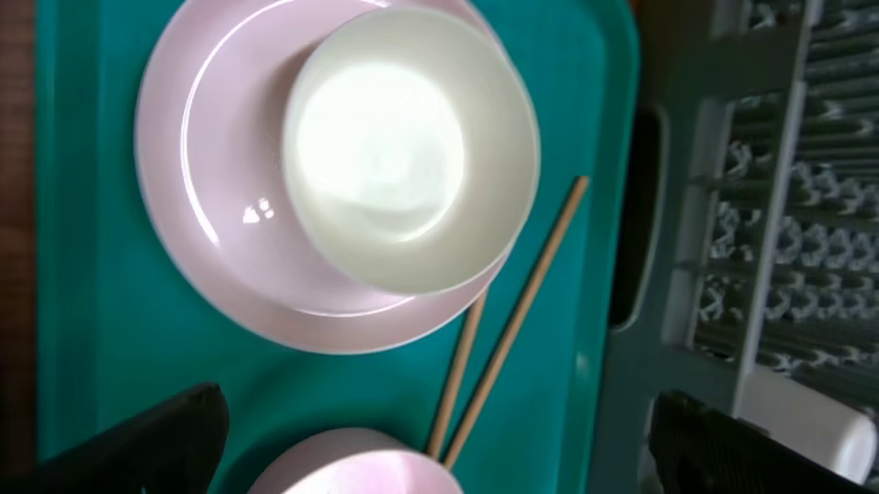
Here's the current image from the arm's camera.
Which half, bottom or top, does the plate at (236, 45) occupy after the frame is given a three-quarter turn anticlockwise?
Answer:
Top
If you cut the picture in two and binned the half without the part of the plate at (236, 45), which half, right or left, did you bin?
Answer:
Right
